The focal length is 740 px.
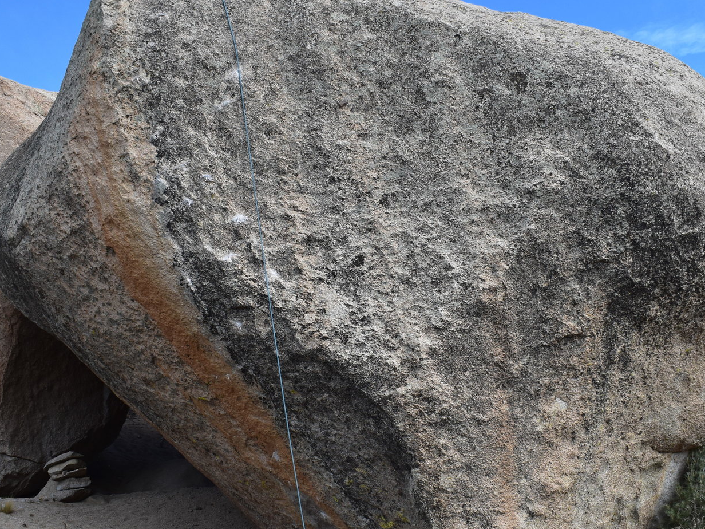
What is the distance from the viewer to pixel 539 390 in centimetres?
528

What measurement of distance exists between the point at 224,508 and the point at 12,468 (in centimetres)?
224

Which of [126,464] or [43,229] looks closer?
[43,229]

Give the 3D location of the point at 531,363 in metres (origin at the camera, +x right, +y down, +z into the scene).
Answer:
(1.27, 0.71, 5.29)

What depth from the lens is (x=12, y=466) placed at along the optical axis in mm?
7652

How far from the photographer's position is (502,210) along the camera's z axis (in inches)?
212

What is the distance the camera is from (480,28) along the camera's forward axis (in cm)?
593

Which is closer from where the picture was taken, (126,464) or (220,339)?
(220,339)

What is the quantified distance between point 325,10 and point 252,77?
2.82 ft

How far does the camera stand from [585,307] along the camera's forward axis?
5346mm

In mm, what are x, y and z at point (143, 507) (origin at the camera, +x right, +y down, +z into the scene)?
(-2201, 2555, 7690)

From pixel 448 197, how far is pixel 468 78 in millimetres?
992

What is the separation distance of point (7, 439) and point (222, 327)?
3.86 meters

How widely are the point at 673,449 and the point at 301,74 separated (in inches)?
167

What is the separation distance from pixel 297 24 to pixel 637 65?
2.70 m

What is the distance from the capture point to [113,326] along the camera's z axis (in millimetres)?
5652

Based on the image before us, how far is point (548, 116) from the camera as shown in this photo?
18.4 feet

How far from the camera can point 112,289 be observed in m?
5.52

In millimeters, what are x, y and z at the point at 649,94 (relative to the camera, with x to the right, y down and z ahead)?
(2242, -1279, 5709)

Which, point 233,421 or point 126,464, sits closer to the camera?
point 233,421

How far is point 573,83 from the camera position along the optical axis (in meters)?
5.67
